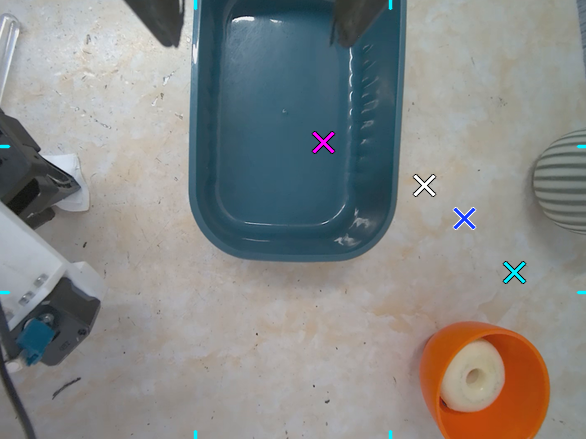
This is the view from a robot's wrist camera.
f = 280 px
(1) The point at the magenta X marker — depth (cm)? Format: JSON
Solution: {"answer_cm": 26.7}
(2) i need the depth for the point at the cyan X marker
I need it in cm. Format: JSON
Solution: {"answer_cm": 32.5}
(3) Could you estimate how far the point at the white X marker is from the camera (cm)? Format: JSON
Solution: {"answer_cm": 29.6}
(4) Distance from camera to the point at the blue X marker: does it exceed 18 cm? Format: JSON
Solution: {"answer": true}
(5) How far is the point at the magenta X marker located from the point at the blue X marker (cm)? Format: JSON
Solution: {"answer_cm": 16.8}
